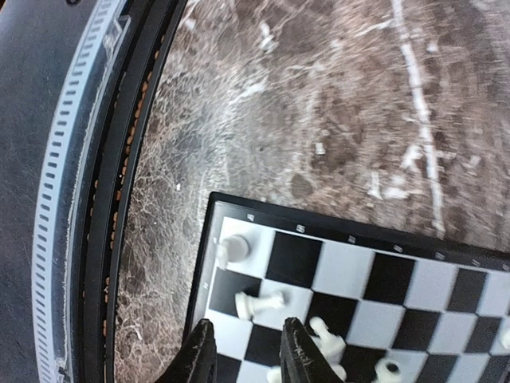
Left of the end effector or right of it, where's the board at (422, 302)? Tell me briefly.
The board at (422, 302) is positioned to the gripper's right.
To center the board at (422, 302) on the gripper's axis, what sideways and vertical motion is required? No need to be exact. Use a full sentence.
Move the gripper 11 centimetres to the right and 4 centimetres down.
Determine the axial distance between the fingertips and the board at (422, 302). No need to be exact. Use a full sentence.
Counting only the direction the gripper points, the board at (422, 302) is ahead of the jaw tips by 4 centimetres.
